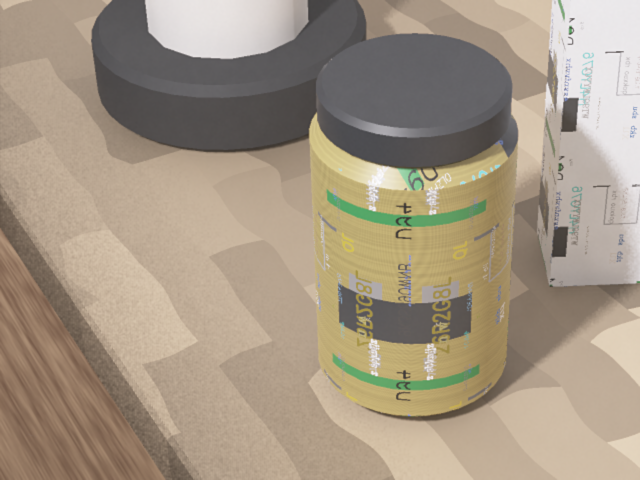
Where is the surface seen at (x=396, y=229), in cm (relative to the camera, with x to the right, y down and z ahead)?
(2.4, -0.3, 49.4)

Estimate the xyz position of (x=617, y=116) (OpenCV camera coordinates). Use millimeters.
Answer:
(108, -45, 559)

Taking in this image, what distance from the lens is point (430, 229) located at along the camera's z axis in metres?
0.493

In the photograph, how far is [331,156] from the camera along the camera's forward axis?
49.7 centimetres

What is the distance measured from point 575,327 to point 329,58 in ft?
0.583

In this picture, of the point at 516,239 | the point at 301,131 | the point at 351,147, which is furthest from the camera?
the point at 301,131

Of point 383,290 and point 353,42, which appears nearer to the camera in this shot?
point 383,290

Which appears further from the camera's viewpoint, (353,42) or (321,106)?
(353,42)

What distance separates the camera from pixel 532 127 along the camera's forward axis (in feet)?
2.295

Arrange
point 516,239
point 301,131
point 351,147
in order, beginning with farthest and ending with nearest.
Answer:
point 301,131 → point 516,239 → point 351,147

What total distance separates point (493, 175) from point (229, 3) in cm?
21.9

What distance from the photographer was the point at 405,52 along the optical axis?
51.3cm

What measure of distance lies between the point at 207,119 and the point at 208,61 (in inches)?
1.12

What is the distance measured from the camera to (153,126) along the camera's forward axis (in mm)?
688

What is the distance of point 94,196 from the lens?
0.666 m

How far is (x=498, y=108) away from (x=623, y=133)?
0.095 meters

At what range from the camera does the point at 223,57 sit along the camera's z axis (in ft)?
2.258

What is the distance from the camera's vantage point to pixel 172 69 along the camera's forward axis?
68.2cm

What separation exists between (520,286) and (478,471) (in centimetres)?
10.4

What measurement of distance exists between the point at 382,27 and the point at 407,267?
299 millimetres

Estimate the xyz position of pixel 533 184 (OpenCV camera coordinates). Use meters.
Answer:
(0.092, -0.024, 0.664)

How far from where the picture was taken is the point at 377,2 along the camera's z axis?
79.9cm
